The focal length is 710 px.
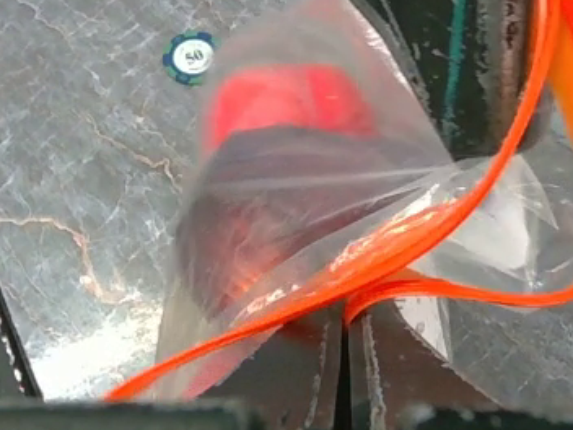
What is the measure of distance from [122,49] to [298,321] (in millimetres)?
395

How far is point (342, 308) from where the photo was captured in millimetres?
113

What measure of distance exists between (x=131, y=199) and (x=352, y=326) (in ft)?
1.111

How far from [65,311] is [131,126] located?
120mm

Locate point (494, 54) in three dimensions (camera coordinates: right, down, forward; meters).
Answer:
(0.032, -0.025, 0.105)

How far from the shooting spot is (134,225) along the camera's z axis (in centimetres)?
42.2

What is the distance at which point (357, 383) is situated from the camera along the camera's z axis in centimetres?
8.5

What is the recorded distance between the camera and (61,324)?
401 mm

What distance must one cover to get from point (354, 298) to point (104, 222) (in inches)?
12.92

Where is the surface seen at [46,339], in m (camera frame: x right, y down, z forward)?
(-0.129, 0.067, 0.398)

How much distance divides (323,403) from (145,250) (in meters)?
0.349

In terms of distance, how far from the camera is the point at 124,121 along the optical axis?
448 mm

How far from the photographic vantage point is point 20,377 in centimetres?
39.1

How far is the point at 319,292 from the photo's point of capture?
11.9 cm

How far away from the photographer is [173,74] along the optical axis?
460 mm

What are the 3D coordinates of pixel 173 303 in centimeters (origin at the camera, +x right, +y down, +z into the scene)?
(-6.0, 4.8, 39.0)

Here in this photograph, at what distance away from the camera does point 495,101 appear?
4.33 inches

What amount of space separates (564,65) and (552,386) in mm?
330
